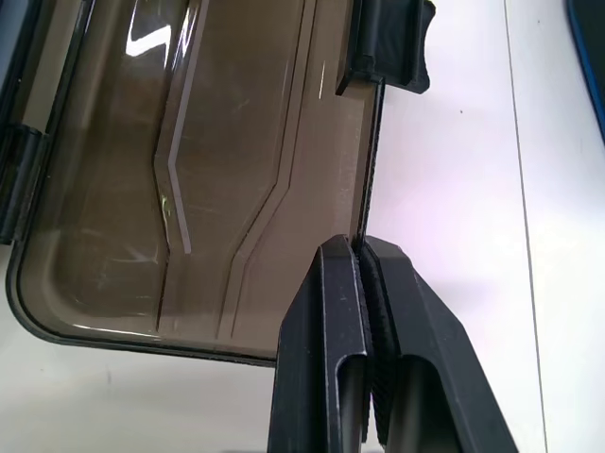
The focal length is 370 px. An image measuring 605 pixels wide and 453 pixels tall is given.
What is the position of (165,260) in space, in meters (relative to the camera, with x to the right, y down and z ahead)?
(-0.041, 0.011, 0.116)

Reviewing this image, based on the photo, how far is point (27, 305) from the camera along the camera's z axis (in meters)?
0.10

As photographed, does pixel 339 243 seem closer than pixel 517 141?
Yes

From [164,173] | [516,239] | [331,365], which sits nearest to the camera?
[331,365]

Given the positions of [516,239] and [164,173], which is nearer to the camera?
[164,173]

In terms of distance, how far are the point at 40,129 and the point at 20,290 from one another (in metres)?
0.05

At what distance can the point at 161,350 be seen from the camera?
0.11m

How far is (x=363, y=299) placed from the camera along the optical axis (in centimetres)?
6.9

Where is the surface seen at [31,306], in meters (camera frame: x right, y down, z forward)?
(-0.076, 0.023, 0.105)

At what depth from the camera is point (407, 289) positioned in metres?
0.07

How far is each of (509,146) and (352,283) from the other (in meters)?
0.21

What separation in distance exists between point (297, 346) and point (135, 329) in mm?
70

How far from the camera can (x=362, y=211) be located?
4.32 inches

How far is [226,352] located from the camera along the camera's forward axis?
116mm

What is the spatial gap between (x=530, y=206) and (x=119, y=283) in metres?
0.23

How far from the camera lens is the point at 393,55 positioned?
0.10 metres

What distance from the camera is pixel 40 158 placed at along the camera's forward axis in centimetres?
10.8

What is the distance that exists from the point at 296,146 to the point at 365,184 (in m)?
0.03

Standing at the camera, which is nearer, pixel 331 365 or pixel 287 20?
pixel 331 365

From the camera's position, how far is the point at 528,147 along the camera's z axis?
0.774ft

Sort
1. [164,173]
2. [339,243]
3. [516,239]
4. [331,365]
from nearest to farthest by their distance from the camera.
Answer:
1. [331,365]
2. [339,243]
3. [164,173]
4. [516,239]

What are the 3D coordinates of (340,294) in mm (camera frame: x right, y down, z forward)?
(8, 12, 67)

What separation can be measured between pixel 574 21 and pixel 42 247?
34.0 centimetres
